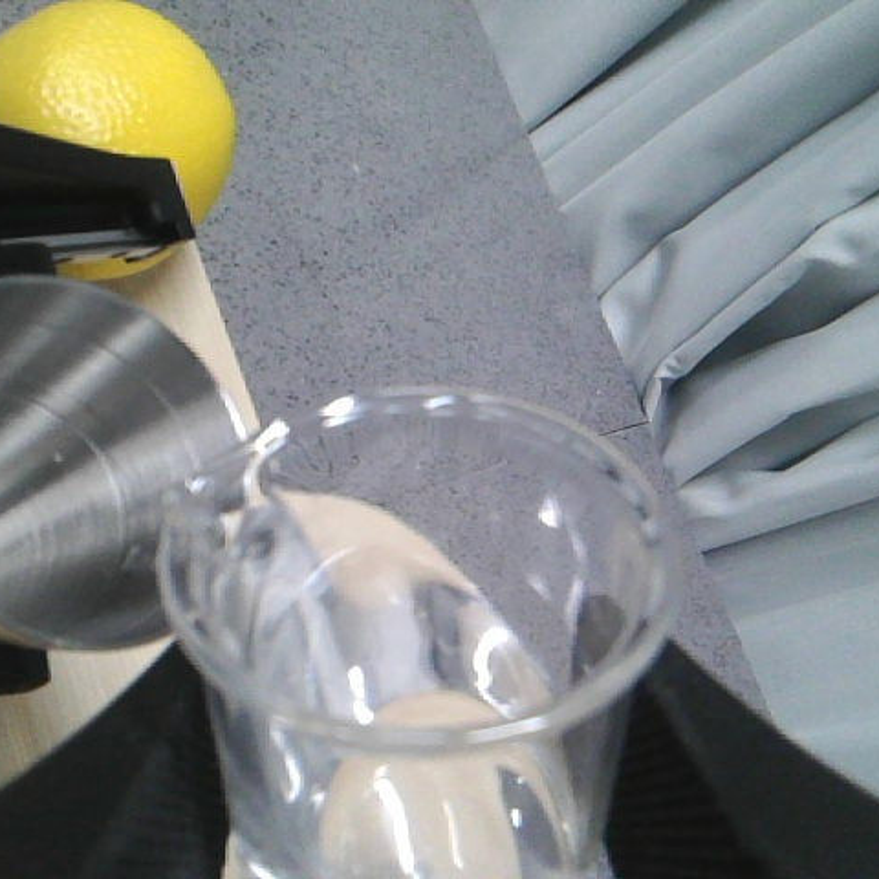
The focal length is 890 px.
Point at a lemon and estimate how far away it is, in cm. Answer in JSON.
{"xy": [103, 74], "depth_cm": 21.5}
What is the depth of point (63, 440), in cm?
12.2
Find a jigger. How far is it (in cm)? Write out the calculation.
Location: (43, 407)
Endpoints: (24, 643), (80, 283)
Span in the image = √((80 - 24)² + (643 - 283)²) = 364 px
Physical span ≈ 4.5 cm
Depth = focal length × physical span / span in the image = 890 × 4.5 / 364 = 11.0 cm
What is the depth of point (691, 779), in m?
0.077
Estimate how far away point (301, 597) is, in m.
0.108
